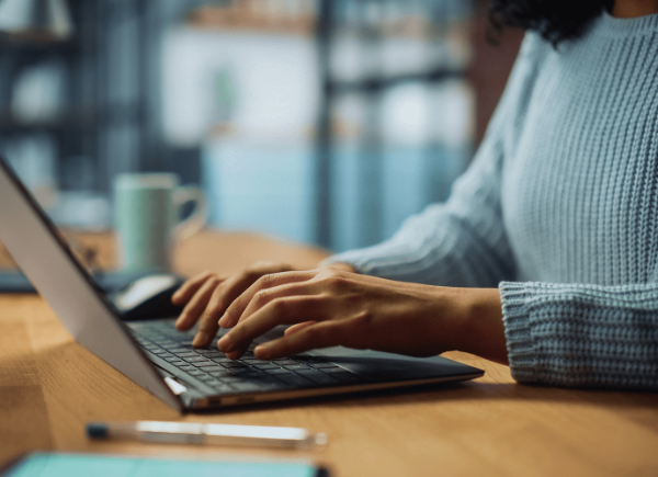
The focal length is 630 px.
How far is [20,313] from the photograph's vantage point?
2.71 feet

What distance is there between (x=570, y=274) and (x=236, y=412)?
57 cm

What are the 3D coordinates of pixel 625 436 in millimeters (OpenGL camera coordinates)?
(187, -125, -397)

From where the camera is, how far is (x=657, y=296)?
512 mm

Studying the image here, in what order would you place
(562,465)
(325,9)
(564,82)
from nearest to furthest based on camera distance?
(562,465) < (564,82) < (325,9)

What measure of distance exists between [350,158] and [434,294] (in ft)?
9.98

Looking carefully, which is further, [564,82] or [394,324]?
[564,82]

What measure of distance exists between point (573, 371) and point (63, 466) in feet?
1.22

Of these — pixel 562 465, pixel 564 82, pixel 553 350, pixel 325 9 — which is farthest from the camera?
pixel 325 9

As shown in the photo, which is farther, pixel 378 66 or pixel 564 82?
pixel 378 66

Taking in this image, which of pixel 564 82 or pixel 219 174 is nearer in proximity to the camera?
pixel 564 82

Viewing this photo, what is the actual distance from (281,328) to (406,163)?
313 cm

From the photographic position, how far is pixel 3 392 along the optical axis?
488 mm

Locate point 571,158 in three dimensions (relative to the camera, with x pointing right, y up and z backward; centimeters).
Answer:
(31, 10, -81)

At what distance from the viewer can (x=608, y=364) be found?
1.62 ft

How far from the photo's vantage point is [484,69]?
346 centimetres

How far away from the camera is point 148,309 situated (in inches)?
29.7

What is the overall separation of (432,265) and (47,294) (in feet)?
1.52

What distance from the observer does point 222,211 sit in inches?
139

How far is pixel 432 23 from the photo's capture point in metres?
3.59

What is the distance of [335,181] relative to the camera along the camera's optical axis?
3496mm

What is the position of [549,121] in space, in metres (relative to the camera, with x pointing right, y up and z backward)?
(0.30, 0.16, -0.86)

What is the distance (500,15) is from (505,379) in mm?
664
